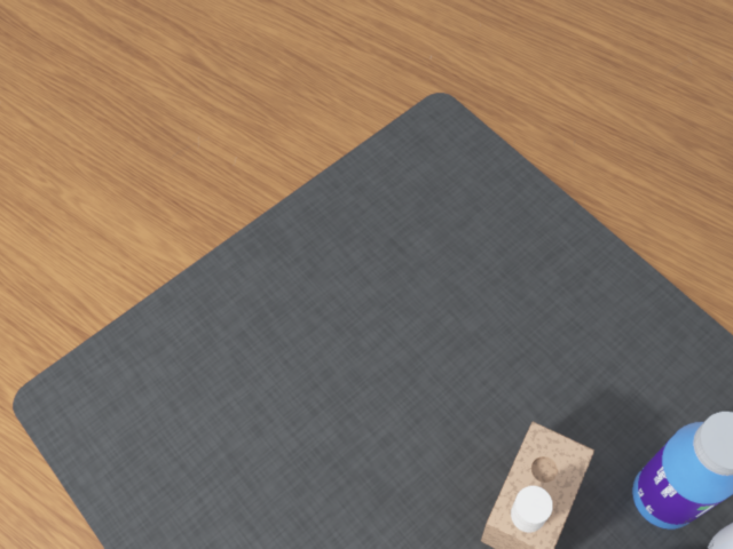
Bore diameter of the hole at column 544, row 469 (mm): 15
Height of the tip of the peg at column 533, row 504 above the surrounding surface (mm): 28
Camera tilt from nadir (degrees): 28
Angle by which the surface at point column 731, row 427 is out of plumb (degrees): 90
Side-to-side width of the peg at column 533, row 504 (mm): 20
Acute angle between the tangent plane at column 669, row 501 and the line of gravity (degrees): 0
